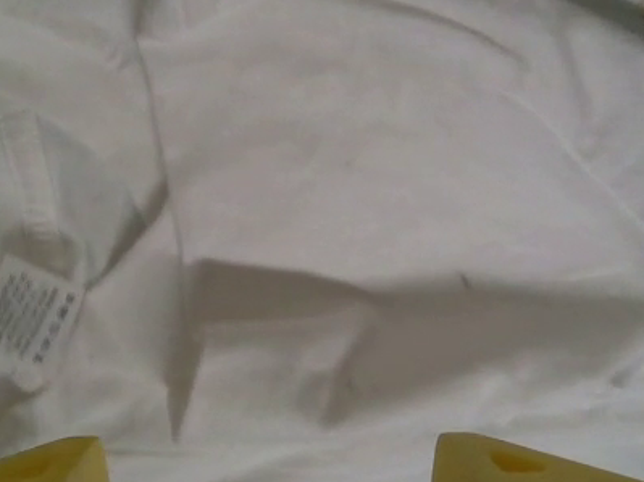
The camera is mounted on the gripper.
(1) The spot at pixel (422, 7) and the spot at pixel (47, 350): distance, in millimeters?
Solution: About 151 mm
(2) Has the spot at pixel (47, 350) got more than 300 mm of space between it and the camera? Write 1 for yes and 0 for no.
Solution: 0
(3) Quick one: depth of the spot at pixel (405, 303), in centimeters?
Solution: About 23.3 cm
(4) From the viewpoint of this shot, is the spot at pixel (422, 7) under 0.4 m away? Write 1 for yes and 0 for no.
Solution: 1
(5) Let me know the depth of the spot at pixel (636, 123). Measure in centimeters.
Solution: About 21.4 cm
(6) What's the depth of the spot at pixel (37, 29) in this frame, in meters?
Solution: About 0.158 m
